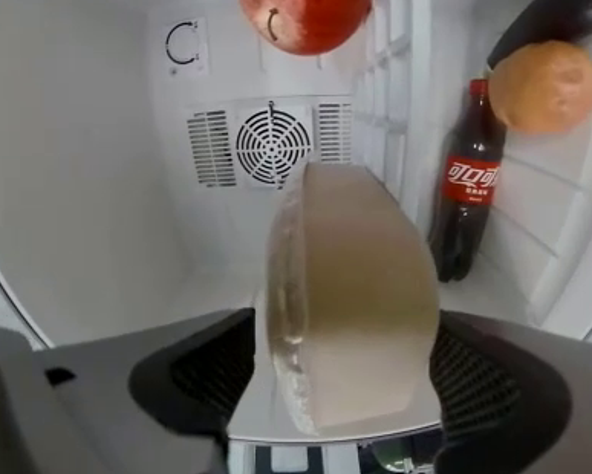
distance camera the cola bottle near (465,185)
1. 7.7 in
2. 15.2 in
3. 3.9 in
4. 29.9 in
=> 1
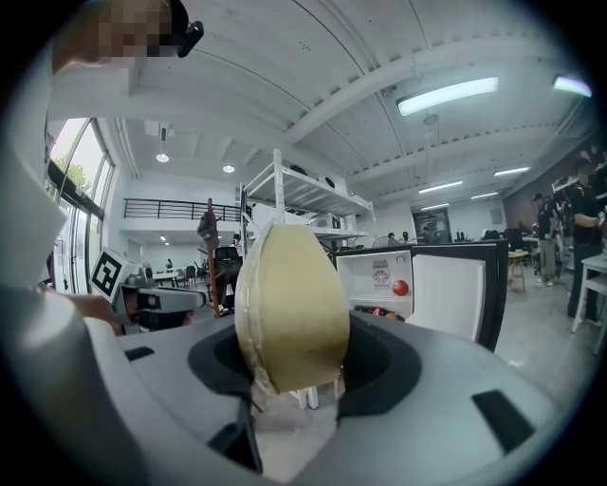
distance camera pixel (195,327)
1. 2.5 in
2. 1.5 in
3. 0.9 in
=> 1
